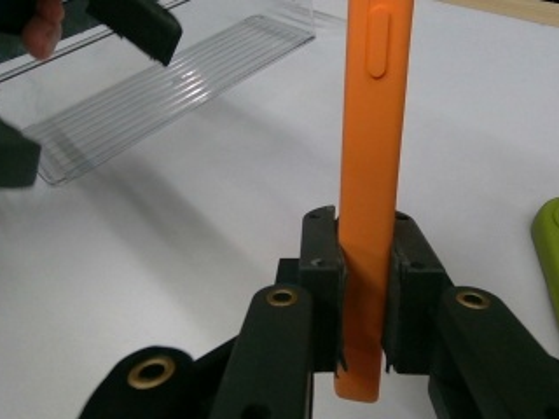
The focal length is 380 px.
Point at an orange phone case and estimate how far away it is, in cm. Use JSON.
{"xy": [376, 196], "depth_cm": 8.1}
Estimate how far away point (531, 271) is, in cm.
16.3
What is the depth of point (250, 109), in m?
0.276
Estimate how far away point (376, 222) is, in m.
0.083
